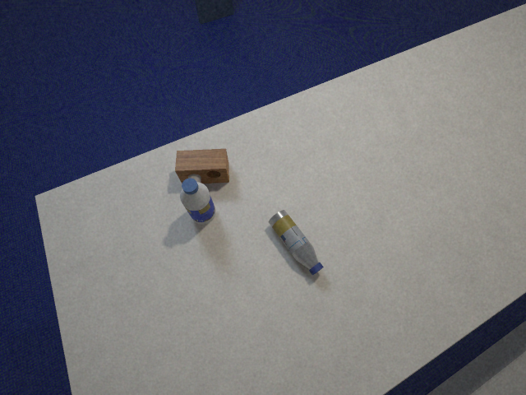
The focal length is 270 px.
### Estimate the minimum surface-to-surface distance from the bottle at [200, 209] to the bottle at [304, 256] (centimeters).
13.0 cm

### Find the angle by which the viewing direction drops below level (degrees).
65°

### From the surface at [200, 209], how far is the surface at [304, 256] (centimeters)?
23.9 cm

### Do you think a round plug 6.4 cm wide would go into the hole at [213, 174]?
No

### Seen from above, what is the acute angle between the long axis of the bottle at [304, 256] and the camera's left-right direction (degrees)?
56°

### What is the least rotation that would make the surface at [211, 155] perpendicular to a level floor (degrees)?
90°

